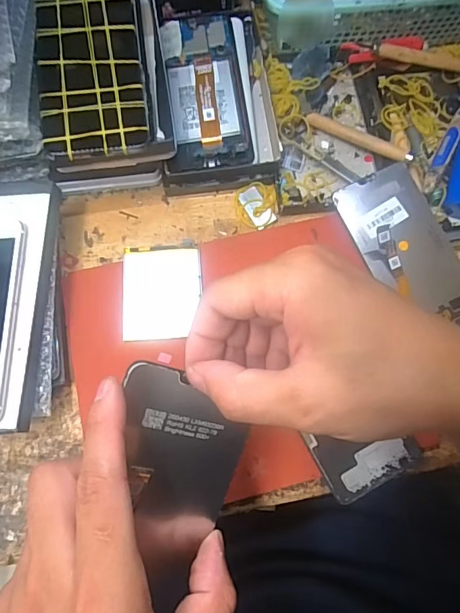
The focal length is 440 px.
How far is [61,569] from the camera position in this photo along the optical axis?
0.572 feet

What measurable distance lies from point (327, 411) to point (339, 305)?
0.042 metres

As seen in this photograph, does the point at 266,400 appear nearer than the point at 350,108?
Yes

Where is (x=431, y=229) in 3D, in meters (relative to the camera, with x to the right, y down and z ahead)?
(0.169, -0.065, 0.370)

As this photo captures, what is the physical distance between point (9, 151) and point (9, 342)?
14.6 centimetres

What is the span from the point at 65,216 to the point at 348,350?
0.998 feet

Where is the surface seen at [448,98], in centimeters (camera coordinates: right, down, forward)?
(21.0, -20.0, 42.5)

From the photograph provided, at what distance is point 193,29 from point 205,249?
0.686 ft

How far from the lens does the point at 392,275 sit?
0.367m

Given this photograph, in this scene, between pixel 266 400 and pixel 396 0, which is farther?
pixel 396 0

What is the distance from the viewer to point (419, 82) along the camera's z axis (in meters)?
0.426

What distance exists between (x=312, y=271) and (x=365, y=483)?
0.686ft

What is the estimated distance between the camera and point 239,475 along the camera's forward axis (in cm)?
31.9

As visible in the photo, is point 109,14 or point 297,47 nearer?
point 109,14

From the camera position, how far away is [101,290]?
36.2 cm

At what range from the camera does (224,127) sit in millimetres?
378

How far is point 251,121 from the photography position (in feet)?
1.288

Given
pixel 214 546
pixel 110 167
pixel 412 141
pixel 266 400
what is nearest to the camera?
pixel 266 400

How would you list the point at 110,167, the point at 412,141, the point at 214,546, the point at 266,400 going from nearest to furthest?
the point at 266,400 < the point at 214,546 < the point at 110,167 < the point at 412,141

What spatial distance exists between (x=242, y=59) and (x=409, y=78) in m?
0.165

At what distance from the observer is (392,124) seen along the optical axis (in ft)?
1.325

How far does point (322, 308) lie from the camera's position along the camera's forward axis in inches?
6.73

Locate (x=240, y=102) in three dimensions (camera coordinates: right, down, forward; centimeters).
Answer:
(0.9, -17.8, 38.6)
